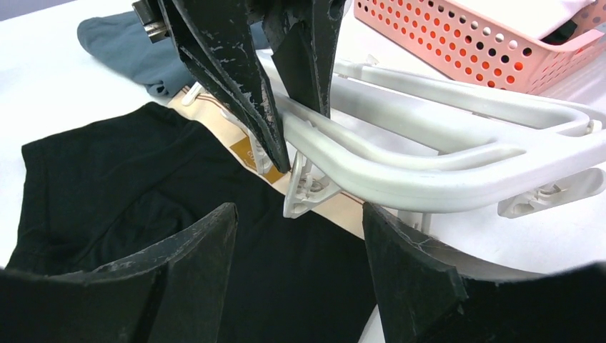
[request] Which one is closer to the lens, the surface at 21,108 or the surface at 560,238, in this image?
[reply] the surface at 560,238
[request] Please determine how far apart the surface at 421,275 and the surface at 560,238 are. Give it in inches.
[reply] approximately 10.0 inches
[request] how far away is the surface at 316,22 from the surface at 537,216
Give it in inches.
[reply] approximately 10.2 inches
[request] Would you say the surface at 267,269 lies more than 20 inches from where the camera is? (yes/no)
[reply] no
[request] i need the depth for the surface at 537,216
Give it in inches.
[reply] approximately 10.3 inches
